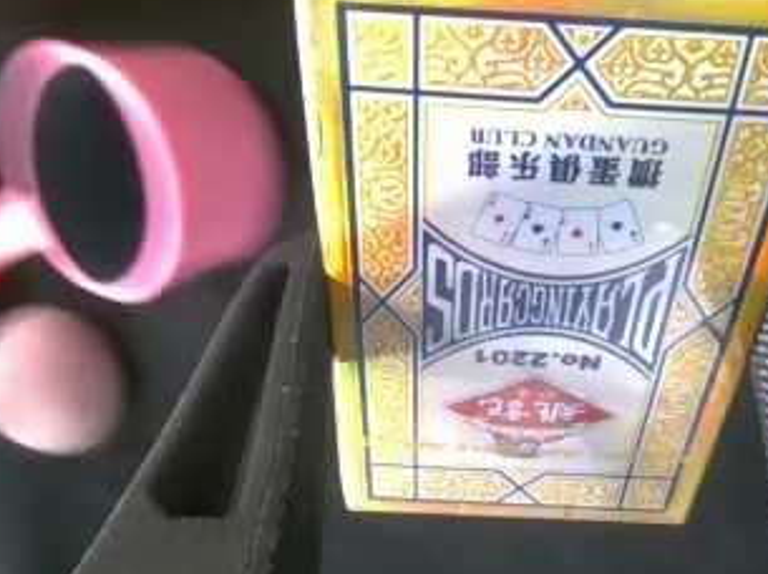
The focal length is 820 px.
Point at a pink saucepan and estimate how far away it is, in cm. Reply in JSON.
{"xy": [89, 154], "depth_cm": 31.6}
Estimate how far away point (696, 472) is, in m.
0.149
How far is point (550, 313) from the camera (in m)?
0.124
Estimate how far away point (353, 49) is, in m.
0.097
